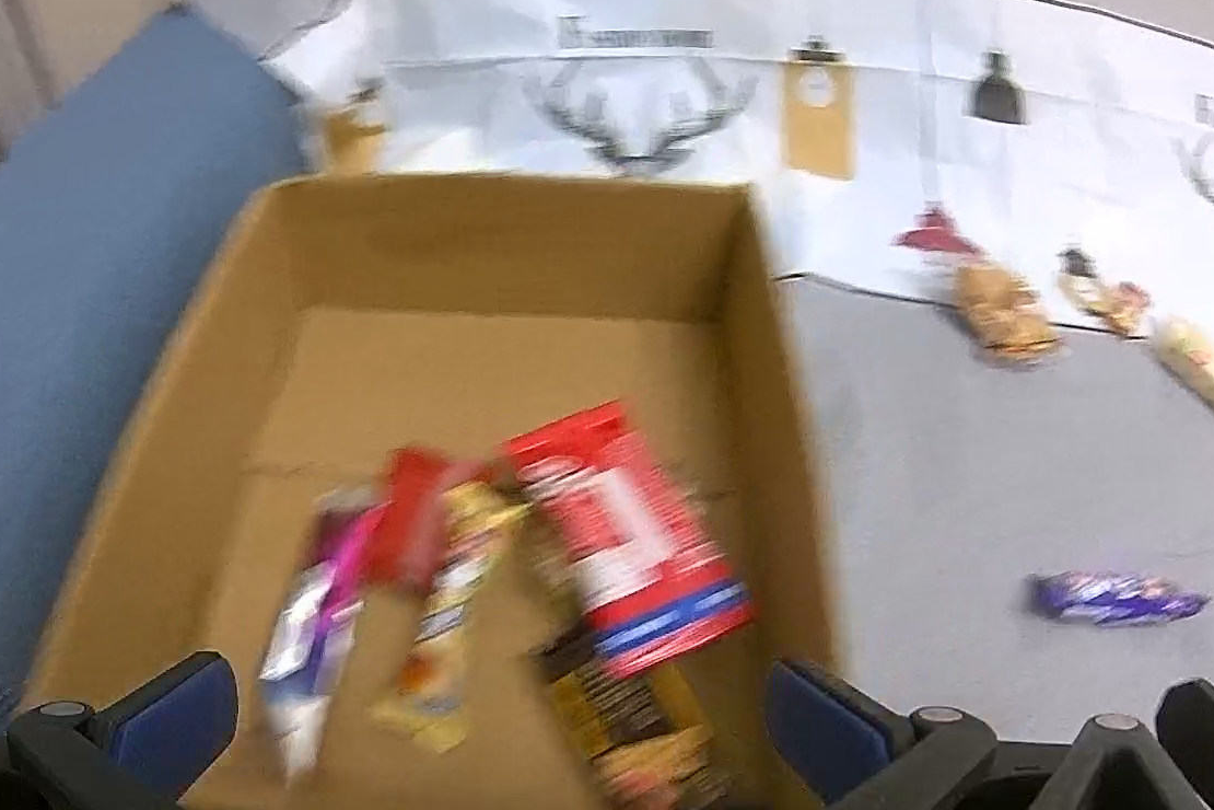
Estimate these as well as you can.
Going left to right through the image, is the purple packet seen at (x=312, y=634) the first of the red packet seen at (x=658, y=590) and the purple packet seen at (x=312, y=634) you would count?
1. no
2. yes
2
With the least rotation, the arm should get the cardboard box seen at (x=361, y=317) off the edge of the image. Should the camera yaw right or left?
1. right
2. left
1
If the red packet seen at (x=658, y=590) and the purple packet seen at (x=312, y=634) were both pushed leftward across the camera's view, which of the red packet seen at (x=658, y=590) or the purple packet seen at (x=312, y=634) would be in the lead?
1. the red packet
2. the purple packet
2
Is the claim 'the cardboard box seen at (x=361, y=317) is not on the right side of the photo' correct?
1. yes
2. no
1
